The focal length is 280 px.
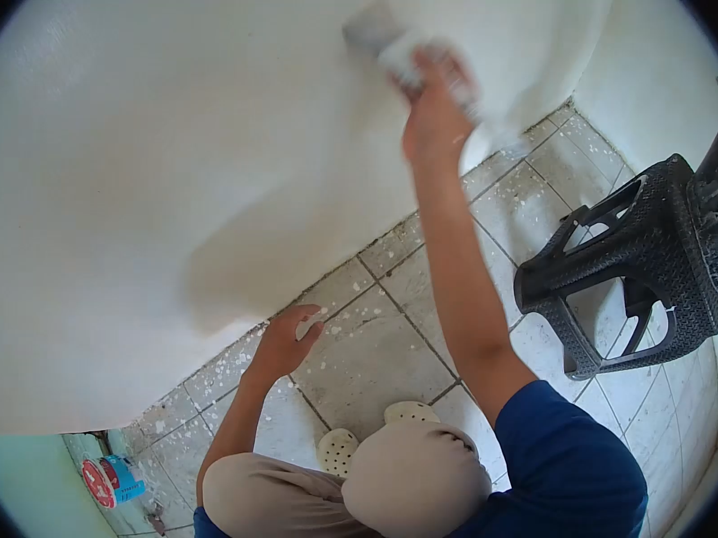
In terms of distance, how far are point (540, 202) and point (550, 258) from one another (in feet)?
0.889

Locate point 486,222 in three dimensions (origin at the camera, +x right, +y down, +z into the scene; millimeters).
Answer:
(339, -124, 671)

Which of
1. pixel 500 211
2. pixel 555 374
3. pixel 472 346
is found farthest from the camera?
pixel 500 211

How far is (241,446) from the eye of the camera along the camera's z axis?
304 mm

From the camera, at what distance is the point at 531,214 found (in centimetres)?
66.2

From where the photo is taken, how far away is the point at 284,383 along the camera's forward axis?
599 mm

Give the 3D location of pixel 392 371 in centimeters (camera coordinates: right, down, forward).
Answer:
(7.6, 22.9, 58.7)

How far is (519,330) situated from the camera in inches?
23.05

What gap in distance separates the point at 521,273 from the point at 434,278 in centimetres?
45.9

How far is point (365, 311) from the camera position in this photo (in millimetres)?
636

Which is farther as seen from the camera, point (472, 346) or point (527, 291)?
point (527, 291)

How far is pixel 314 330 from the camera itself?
0.410m

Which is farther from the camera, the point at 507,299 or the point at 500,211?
the point at 500,211

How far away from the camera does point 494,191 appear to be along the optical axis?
0.692 metres

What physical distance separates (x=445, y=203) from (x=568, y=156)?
2.858ft

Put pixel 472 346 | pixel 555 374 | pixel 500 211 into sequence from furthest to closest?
pixel 500 211, pixel 555 374, pixel 472 346

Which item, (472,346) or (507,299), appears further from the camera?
(507,299)

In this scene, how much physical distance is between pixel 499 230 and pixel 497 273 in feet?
0.400

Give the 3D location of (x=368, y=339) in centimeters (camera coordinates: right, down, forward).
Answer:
(2.2, 16.0, 61.5)

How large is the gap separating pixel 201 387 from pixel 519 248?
3.051 ft

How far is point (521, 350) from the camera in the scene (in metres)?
0.569

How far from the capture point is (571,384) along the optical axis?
0.521 meters

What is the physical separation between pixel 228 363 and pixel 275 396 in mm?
153
